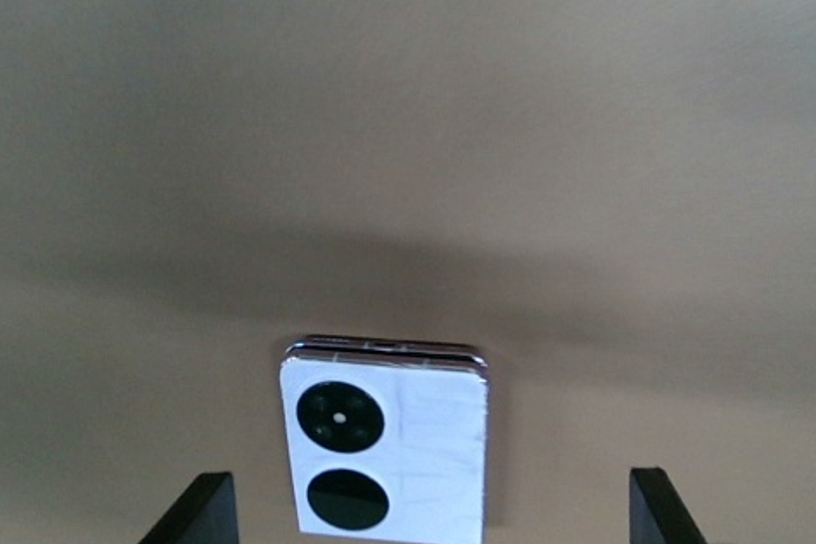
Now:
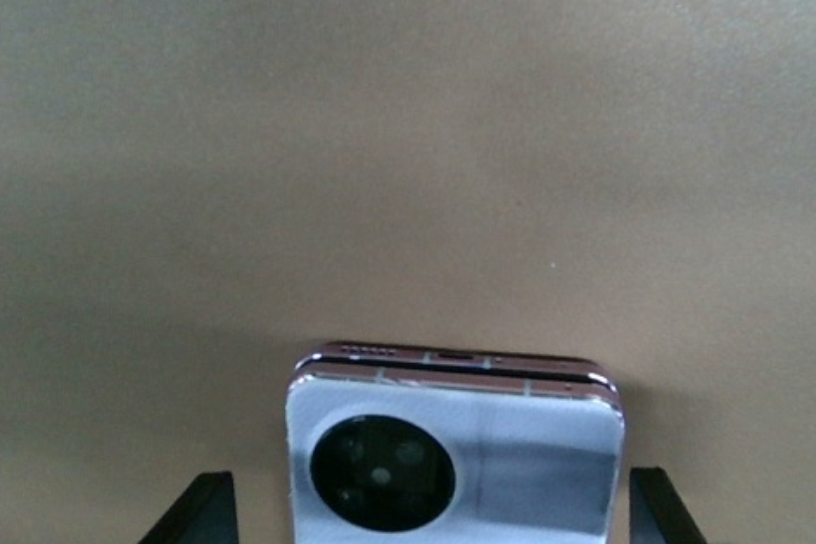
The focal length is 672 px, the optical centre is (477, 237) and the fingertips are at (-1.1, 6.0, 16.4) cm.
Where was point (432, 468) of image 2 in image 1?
[369, 413]
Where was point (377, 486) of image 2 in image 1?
[337, 424]
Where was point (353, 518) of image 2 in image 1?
[324, 445]
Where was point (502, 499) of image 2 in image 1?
[415, 433]
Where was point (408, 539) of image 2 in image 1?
[359, 457]
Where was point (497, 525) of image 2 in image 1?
[414, 449]
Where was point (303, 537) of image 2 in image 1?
[295, 458]
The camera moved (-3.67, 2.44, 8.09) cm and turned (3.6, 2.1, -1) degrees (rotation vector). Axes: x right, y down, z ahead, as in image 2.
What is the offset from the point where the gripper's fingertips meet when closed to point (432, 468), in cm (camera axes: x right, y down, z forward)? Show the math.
Match in image 1: (369, 413)
Lens distortion: small
Corrected for the turn = (369, 413) rotated by (-3.6, -2.1, 1) degrees = (338, 458)
Parallax in x = 338 - 432 = -94 px
Pixels from centre = 338 - 477 = -139 px
Depth = (focal length * move right - pixels from centre * move ahead) / parallax = (672 * (-3.67) - (-139) * 8.09) / (-94) = (-2466.24 - (-1124.51)) / (-94) = -1341.73 / (-94) = 14.3 cm
Right of the camera = (x - centre x) * depth / focal length = (432 - 477) * 14.3 / 672 = -1.0 cm
Down from the camera = (y - centre y) * depth / focal length = (468 - 237) * 14.3 / 672 = 4.9 cm
From the fingertips = (right, down, depth) - fingertips = (-1.0, 4.9, 14.3) - (-1.1, 6.0, 16.4) = (0.1, -1.1, -2.1) cm
Between the fingers? maybe
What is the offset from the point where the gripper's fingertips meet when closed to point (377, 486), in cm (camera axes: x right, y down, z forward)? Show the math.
Match in image 1: (337, 424)
Lens distortion: small
Corrected for the turn = (337, 424) rotated by (-3.6, -2.1, 1) degrees = (304, 469)
Parallax in x = 304 - 377 = -73 px
Pixels from centre = 304 - 477 = -173 px
Depth = (focal length * move right - pixels from centre * move ahead) / parallax = (672 * (-3.67) - (-173) * 8.09) / (-73) = (-2466.24 - (-1399.57)) / (-73) = -1066.67 / (-73) = 14.6 cm
Right of the camera = (x - centre x) * depth / focal length = (377 - 477) * 14.6 / 672 = -2.2 cm
Down from the camera = (y - centre y) * depth / focal length = (486 - 237) * 14.6 / 672 = 5.4 cm
From the fingertips = (right, down, depth) - fingertips = (-2.2, 5.4, 14.6) - (-1.1, 6.0, 16.4) = (-1.1, -0.6, -1.8) cm
Between the fingers? yes
